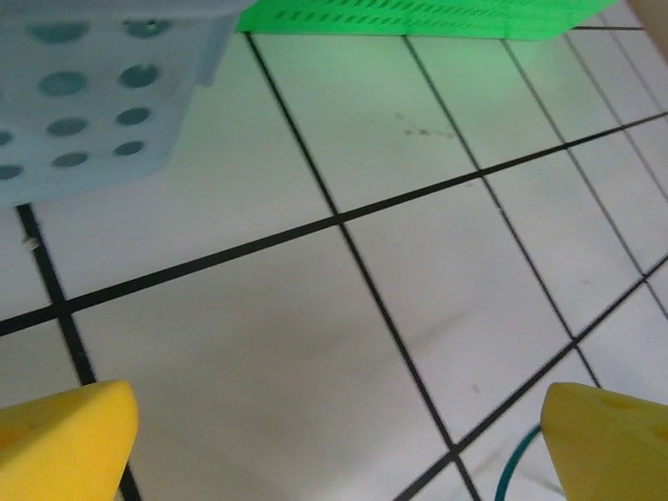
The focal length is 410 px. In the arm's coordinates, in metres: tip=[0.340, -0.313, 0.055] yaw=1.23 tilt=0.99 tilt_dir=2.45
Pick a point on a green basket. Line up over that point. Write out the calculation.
Green basket: at (534, 20)
Where the gripper would land: (270, 414)
Offset right in the picture ~ 0.149 m
Offset up in the picture ~ 0.242 m
Picture right, in the arm's axes = (cos(yaw), sin(yaw)) = (cos(1.23), sin(1.23)) = (0.334, 0.942)
Picture up, in the arm's axes = (-sin(yaw), cos(yaw)) = (-0.942, 0.334)
Move = offset right * picture right + offset up * picture up = 0.149 * (0.334, 0.942) + 0.242 * (-0.942, 0.334) = (-0.178, 0.221) m
New position = tip + move = (0.340, -0.313) + (-0.178, 0.221) = (0.162, -0.092) m
Length of the move = sqrt((-0.178)**2 + 0.221**2) = 0.284 m
Lined up before moving (within 0.02 m)? 0.284 >= 0.02, so no
